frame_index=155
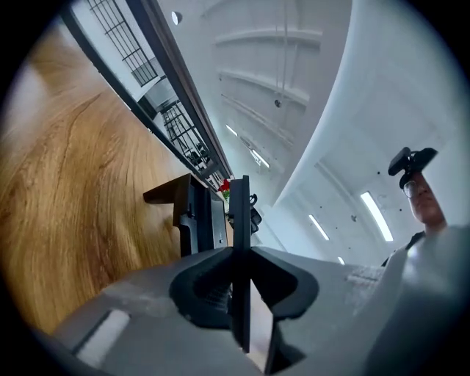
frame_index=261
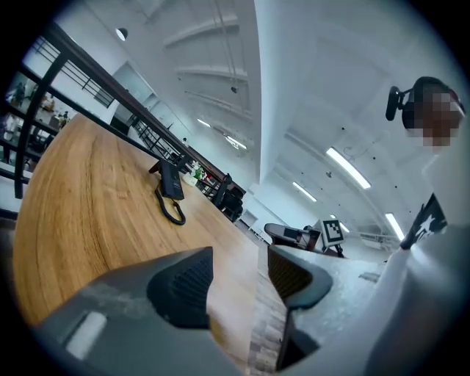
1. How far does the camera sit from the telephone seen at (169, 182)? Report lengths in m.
~0.45 metres.
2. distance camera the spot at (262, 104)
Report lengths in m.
~1.35 metres.
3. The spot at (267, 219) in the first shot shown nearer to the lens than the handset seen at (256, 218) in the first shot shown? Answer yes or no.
No.
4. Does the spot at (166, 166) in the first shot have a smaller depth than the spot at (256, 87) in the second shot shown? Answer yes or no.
Yes.
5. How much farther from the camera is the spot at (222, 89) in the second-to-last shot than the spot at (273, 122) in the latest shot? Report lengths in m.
2.30 metres.
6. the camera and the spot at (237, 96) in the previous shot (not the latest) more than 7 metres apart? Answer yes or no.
No.
